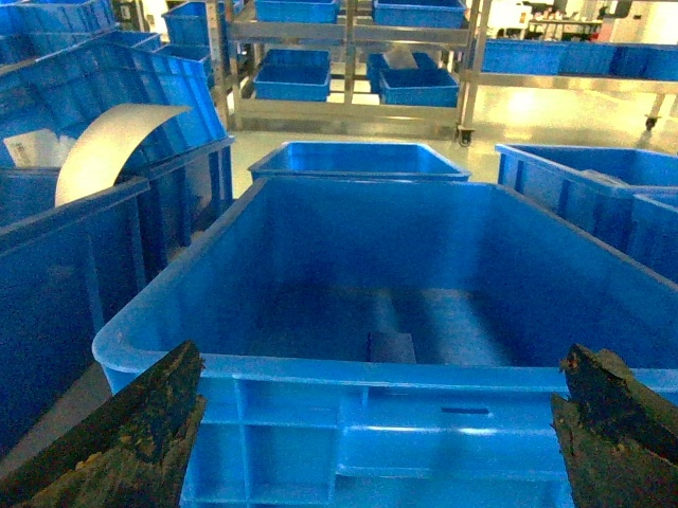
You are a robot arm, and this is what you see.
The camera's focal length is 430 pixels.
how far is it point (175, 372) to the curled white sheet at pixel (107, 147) 498mm.
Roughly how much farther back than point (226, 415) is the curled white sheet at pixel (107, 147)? 317mm.
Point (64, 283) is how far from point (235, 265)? 158mm.
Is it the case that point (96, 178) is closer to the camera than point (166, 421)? No.
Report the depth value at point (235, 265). 380mm.
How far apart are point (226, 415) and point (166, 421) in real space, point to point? 99mm.
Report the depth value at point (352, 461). 179mm.
